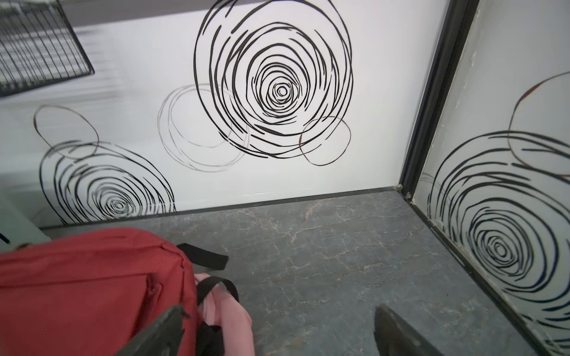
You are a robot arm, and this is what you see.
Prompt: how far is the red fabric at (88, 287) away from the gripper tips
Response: 23.4 centimeters.

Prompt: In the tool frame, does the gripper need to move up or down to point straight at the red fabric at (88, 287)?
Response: Down.

